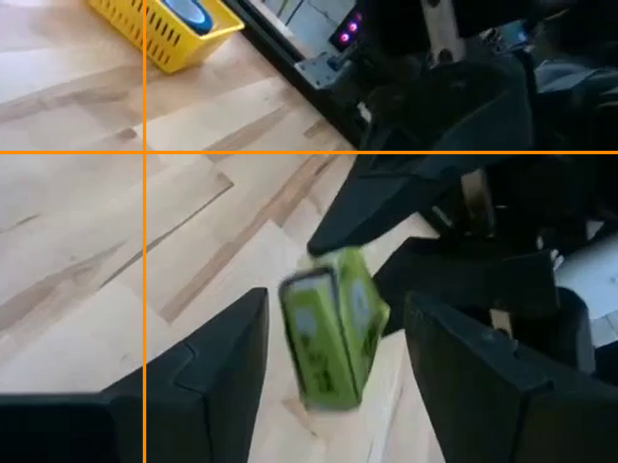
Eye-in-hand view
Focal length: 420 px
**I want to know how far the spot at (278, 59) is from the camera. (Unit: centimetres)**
approx. 77.9 cm

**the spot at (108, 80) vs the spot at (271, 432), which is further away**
the spot at (108, 80)

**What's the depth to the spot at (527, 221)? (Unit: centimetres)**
approx. 17.6 cm

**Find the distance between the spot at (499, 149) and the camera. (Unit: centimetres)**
approx. 15.1 cm

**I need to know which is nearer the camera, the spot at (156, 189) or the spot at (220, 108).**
the spot at (156, 189)

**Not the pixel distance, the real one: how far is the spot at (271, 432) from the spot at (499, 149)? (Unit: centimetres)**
approx. 25.7 cm

